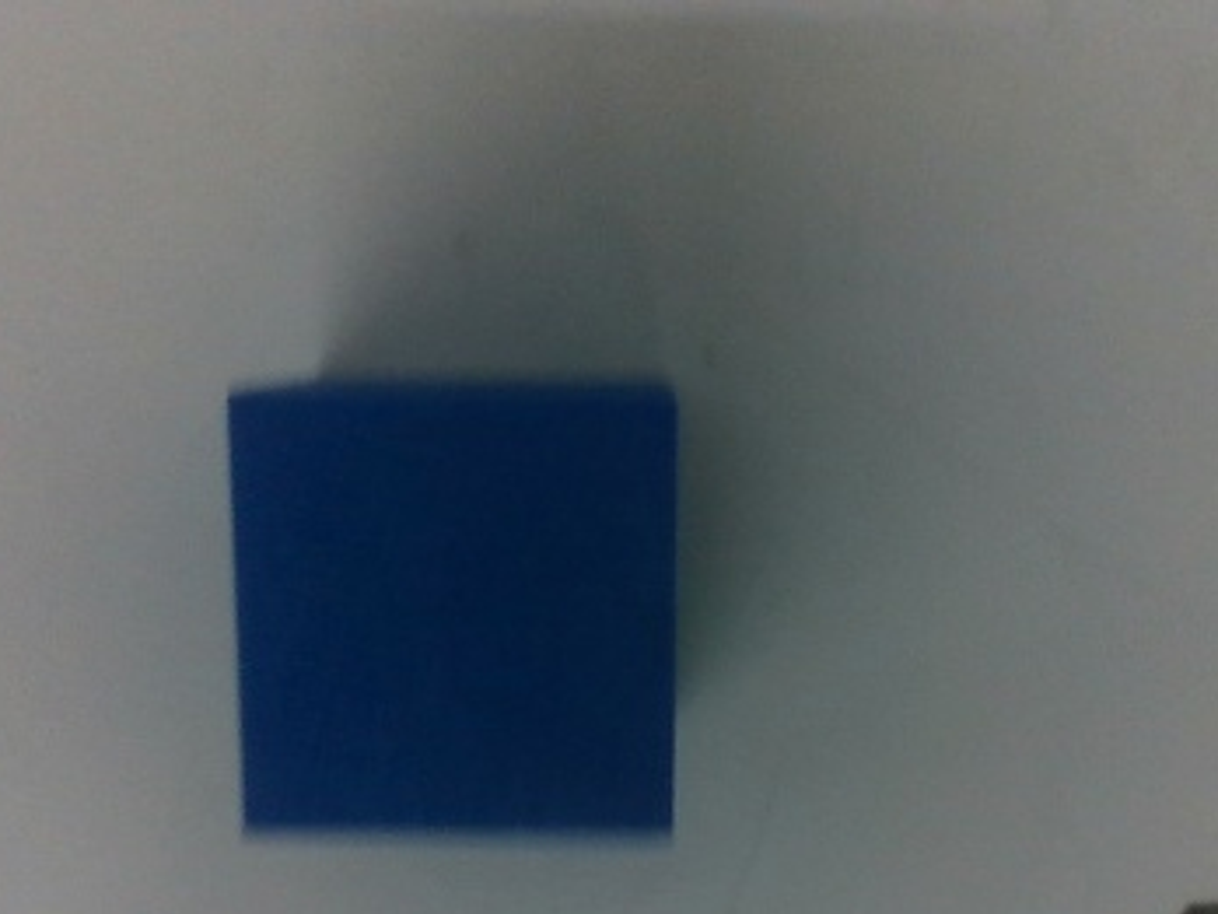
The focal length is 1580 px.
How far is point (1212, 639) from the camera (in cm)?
22.9
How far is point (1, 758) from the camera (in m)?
0.23
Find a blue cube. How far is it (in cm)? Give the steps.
Position in the image: (453, 611)
Endpoints: (453, 383), (453, 835)
Size in pixels = 835 - 383 = 452 px
Physical size ≈ 5.1 cm
Distance from the camera = focal length × physical size / size in pixels = 1580 × 5.1 / 452 = 17.8 cm
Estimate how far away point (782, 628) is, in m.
0.23
